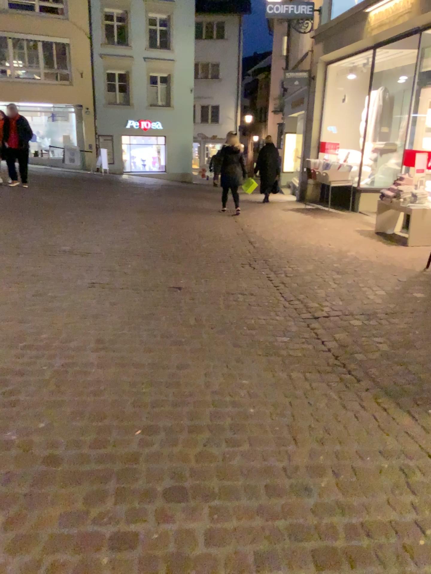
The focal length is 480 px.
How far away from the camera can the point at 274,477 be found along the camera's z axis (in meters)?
1.91

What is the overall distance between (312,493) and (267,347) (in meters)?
1.38

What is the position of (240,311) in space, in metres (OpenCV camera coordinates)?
(0.20, 0.25, 3.77)

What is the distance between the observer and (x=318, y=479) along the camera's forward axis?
1912 mm

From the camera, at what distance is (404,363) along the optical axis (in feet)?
9.89

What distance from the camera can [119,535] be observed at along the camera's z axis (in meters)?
1.59

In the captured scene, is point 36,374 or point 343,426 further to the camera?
point 36,374

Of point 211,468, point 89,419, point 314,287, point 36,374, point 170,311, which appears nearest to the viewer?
point 211,468

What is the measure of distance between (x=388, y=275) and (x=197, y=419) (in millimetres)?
3260

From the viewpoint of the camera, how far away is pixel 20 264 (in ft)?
14.6

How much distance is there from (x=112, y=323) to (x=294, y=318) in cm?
139

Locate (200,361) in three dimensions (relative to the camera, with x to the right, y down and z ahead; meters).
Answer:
(-0.09, 0.49, 2.89)

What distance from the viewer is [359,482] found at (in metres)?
1.92

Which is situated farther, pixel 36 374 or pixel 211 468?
pixel 36 374

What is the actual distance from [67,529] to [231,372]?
4.45ft

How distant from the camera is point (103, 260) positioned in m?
4.86

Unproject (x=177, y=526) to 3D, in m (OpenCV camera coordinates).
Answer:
(-0.13, 0.85, 1.64)

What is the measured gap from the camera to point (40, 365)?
2.68 metres

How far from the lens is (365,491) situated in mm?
1868

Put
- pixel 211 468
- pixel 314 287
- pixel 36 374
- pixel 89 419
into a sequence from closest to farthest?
pixel 211 468
pixel 89 419
pixel 36 374
pixel 314 287

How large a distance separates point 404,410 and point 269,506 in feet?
3.53

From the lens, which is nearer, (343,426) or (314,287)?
(343,426)

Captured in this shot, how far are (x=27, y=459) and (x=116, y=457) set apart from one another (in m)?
0.36
